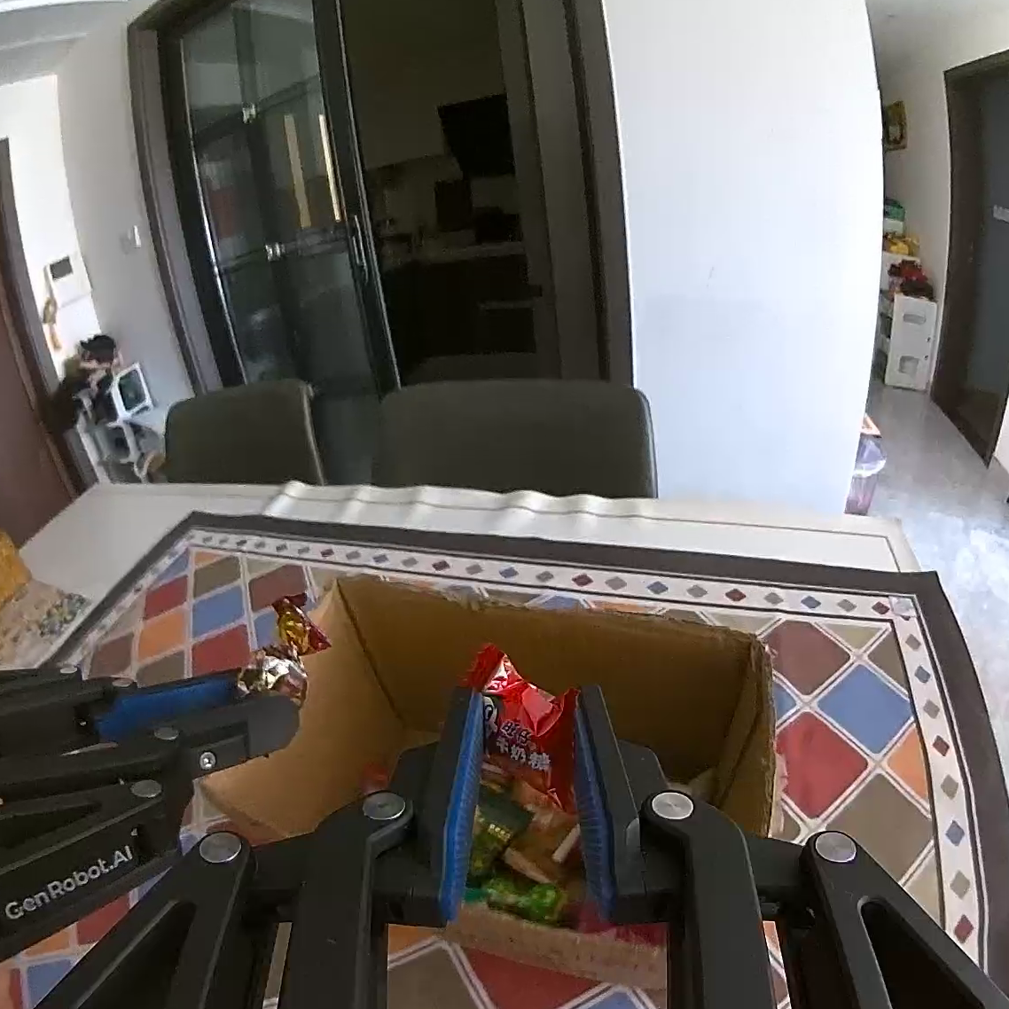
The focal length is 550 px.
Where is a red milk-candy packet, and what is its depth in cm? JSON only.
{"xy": [528, 726], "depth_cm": 11.1}
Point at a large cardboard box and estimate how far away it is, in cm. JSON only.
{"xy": [686, 690], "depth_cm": 26.3}
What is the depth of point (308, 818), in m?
0.273
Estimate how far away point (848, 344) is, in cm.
105.5
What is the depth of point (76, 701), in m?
0.125
